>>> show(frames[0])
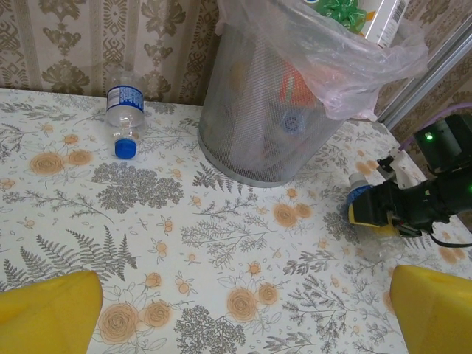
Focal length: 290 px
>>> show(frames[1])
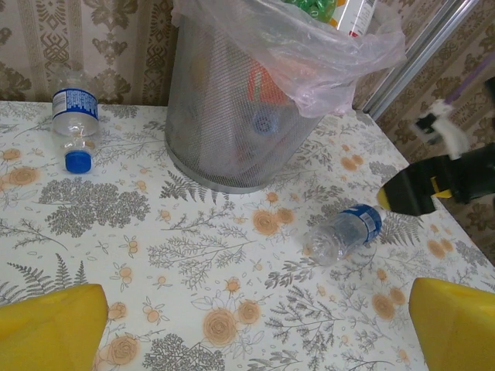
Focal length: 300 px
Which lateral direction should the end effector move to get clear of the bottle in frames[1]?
left
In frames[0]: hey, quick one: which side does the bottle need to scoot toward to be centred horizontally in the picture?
right
